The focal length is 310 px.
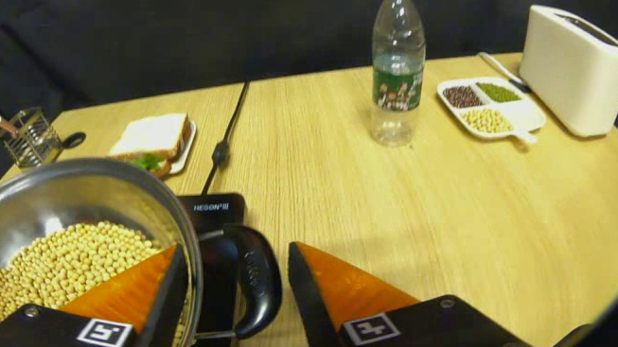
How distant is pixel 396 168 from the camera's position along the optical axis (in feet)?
1.184

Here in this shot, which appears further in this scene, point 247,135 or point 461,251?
point 247,135

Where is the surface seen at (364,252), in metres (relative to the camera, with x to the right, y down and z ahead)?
(0.057, 0.088, 0.283)

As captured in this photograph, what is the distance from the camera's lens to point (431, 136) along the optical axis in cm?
39.4

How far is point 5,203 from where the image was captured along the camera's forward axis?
17.1 cm

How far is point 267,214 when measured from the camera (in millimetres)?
322

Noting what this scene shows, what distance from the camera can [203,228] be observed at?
247 millimetres

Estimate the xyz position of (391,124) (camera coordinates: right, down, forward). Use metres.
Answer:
(0.105, -0.065, 0.368)

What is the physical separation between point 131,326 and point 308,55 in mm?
616

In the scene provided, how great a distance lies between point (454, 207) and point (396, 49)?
20.1 centimetres

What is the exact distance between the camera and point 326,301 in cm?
10.5

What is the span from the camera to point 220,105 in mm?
488

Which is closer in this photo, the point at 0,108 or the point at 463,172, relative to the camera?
the point at 463,172

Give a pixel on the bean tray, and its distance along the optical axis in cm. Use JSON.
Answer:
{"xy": [486, 107], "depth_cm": 39.1}

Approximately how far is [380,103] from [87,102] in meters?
0.664

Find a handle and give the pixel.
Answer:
(255, 280)

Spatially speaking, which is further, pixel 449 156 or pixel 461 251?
pixel 449 156

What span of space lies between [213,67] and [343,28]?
11.42 inches

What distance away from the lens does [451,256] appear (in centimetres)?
26.4
